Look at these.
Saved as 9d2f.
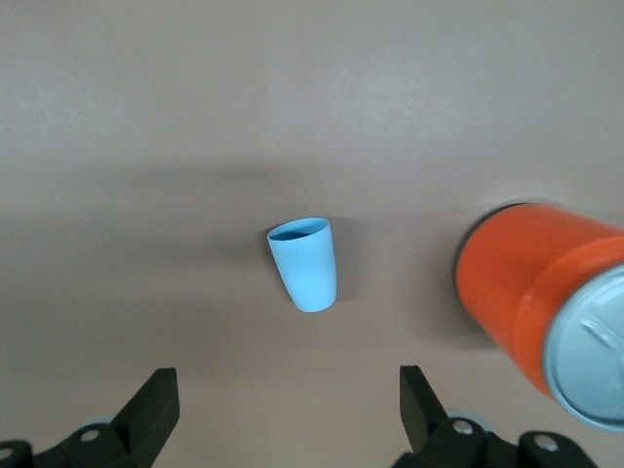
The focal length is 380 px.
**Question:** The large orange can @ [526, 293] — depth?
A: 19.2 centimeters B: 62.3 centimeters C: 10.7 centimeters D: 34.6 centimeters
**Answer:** D

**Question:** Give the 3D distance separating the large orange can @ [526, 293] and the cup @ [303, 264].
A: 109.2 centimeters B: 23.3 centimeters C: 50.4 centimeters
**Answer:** B

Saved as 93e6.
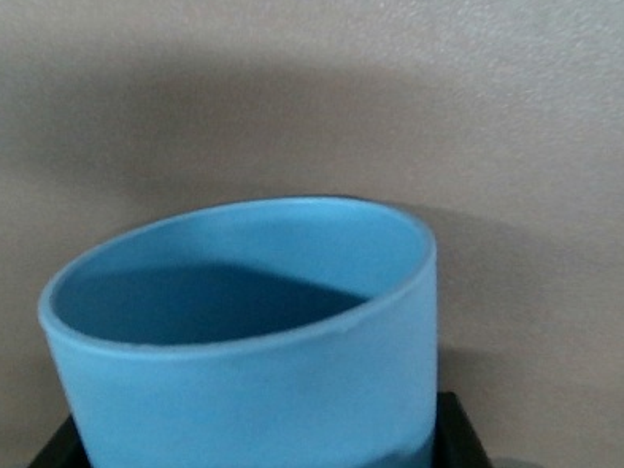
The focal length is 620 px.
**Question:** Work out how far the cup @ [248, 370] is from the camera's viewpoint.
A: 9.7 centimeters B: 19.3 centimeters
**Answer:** A

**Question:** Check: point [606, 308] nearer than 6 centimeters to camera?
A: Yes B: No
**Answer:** B

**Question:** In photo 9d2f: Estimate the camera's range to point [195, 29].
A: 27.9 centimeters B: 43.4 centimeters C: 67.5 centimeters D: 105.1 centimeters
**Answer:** B

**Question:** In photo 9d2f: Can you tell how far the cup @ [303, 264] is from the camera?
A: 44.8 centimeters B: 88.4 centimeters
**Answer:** A

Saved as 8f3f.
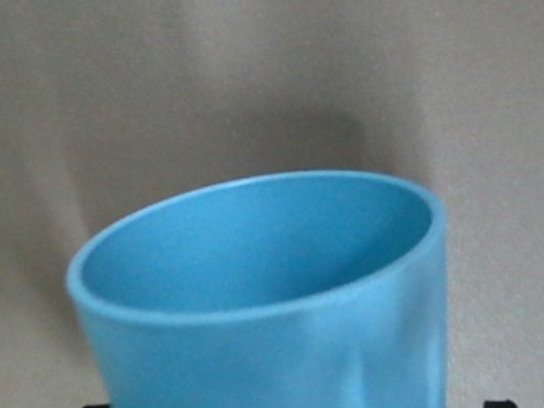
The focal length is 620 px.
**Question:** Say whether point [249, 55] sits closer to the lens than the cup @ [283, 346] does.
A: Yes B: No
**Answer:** B

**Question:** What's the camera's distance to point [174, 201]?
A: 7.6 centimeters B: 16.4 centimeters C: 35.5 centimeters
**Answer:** B

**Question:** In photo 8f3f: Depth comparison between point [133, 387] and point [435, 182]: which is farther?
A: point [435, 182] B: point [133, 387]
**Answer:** A

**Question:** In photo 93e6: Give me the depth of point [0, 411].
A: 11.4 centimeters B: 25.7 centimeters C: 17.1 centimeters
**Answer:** C

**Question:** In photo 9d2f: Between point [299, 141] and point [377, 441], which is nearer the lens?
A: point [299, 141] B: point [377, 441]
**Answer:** A

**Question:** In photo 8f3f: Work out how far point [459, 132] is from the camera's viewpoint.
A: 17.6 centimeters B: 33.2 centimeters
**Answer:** A

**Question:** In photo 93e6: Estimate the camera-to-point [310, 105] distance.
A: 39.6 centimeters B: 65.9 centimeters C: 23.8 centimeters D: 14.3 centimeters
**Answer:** D

